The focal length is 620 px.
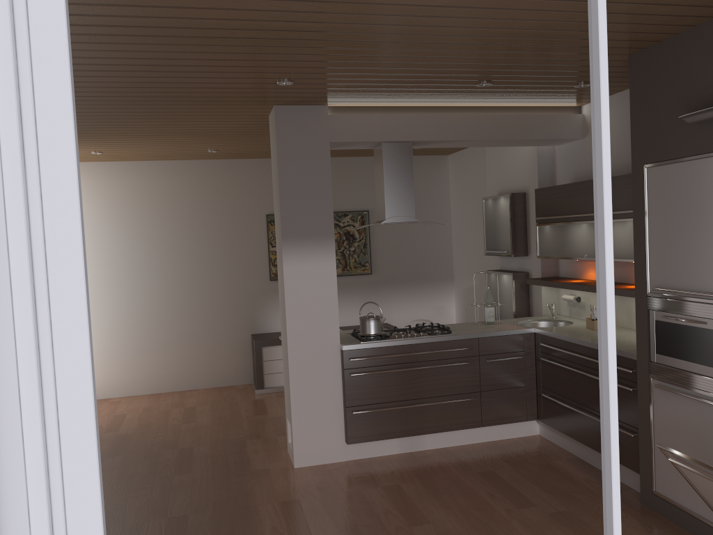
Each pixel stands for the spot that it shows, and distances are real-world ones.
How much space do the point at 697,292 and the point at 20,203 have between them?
128 inches

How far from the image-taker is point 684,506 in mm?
3436

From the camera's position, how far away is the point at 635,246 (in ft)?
12.1

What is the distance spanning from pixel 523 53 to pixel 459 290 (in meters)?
4.65

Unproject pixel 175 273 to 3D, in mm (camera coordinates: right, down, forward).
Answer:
(-2113, 69, 7220)

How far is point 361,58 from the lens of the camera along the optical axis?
11.3ft

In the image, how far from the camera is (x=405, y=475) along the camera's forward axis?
14.4 feet

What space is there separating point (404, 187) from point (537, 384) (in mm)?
1927

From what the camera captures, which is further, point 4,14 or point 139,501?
point 139,501

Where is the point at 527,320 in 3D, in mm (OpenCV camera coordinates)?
(1505, 469, 5436)

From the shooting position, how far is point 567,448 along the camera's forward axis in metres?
4.72

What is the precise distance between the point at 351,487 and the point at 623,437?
1.82m

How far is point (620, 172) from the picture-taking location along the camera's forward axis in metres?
4.70

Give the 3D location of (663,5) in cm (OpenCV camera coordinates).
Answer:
(141, -120, 283)

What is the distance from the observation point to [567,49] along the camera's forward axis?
3.44 metres

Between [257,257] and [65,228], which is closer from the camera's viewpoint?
[65,228]

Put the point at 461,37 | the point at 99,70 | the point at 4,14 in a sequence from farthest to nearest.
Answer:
the point at 99,70, the point at 461,37, the point at 4,14

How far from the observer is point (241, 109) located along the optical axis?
4604mm

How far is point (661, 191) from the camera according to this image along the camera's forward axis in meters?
3.46

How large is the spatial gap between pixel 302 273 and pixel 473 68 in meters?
1.88

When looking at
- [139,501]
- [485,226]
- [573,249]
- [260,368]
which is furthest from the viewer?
[260,368]

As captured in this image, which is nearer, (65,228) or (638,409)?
(65,228)

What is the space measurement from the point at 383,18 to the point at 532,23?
2.45 ft
